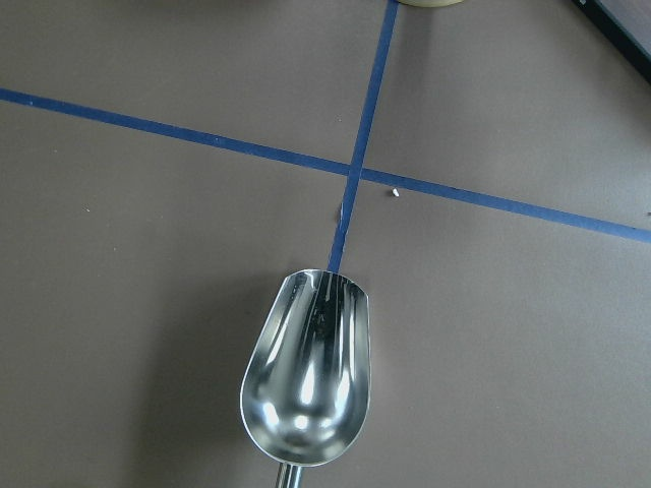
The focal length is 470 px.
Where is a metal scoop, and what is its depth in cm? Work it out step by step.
Location: (306, 385)
Opposite edges: (305, 270), (305, 466)
Size in the image = 466 - 270 = 196 px
Real size ~ 14.9 cm
Distance = focal length * real size / size in the image = 470 * 14.9 / 196 = 35.7 cm
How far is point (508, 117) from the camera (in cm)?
41.6
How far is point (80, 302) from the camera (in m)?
0.40
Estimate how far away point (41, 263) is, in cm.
39.9
